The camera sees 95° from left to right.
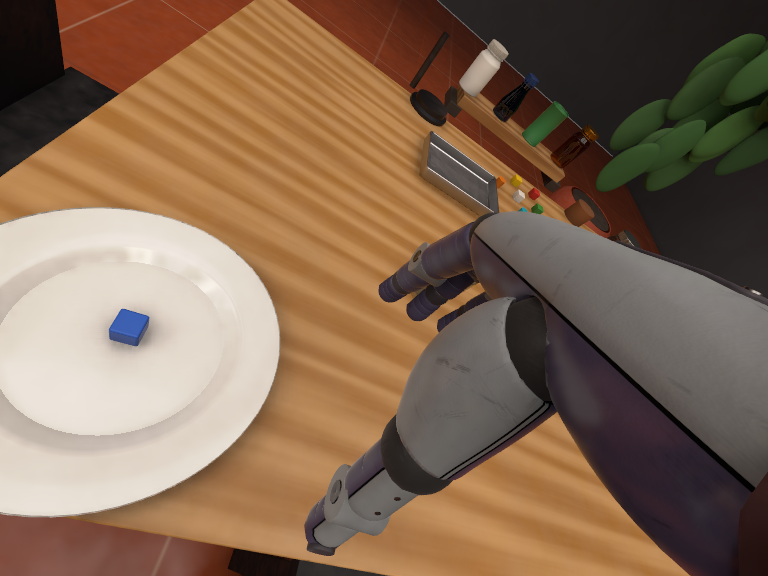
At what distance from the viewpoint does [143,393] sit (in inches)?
11.51

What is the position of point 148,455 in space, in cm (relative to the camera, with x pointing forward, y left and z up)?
(26.6, 17.8, -12.7)

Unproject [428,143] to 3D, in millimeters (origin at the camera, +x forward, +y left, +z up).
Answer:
(752, -96, 310)

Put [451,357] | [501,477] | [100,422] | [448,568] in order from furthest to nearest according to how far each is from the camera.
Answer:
[501,477] → [448,568] → [100,422] → [451,357]

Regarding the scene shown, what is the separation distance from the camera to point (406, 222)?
614 mm

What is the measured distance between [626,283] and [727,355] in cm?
2.0

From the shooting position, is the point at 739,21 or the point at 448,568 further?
the point at 739,21

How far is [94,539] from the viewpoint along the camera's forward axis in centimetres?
74.2

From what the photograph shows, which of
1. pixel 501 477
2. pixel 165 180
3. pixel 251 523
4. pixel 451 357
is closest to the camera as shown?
pixel 451 357

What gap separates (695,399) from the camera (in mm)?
47

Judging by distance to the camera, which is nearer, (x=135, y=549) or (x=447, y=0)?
(x=135, y=549)

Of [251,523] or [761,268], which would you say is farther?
[761,268]

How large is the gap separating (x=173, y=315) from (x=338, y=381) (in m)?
0.181

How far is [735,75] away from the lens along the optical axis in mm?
1456

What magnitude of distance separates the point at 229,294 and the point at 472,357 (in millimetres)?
334

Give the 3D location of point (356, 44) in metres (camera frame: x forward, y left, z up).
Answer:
(2.635, 0.207, 1.831)

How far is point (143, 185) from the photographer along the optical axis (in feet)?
1.269

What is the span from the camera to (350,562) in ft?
1.042

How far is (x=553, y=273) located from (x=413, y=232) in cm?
54.1

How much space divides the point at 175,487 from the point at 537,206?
940 millimetres

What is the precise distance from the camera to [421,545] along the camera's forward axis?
35.9 cm

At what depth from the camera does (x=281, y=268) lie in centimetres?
43.0

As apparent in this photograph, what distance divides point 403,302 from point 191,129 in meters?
0.367
